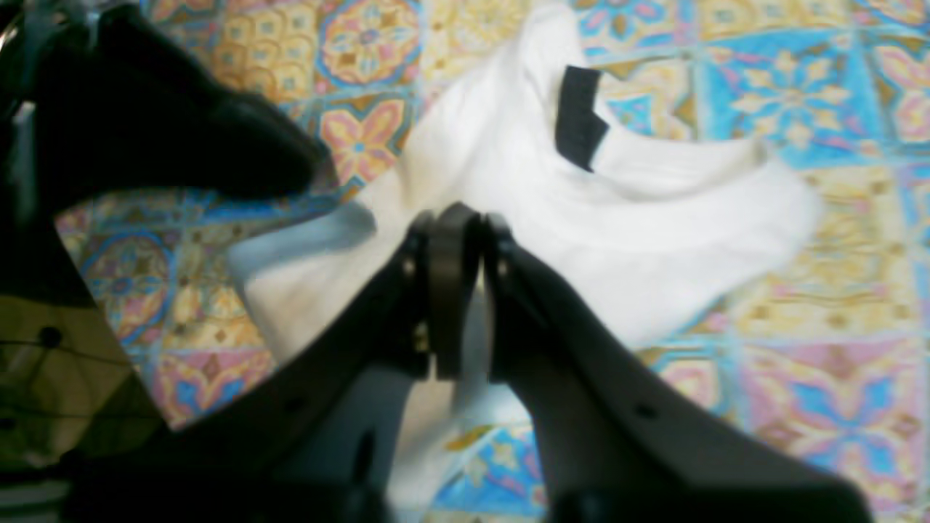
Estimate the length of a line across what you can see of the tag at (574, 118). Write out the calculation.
True size ~ 2.9 cm
Edges: (557, 116), (605, 122)
Size in pixels = sqrt((605 - 557)**2 + (122 - 116)**2) = 48 px
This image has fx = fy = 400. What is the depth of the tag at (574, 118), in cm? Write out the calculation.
Depth = focal length * true size / size in pixels = 400 * 2.9 / 48 = 24.2 cm
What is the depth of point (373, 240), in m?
0.247
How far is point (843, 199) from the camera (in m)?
0.208
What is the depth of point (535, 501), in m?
0.207
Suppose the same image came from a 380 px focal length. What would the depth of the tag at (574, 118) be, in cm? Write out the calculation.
Depth = focal length * true size / size in pixels = 380 * 2.9 / 48 = 23.0 cm
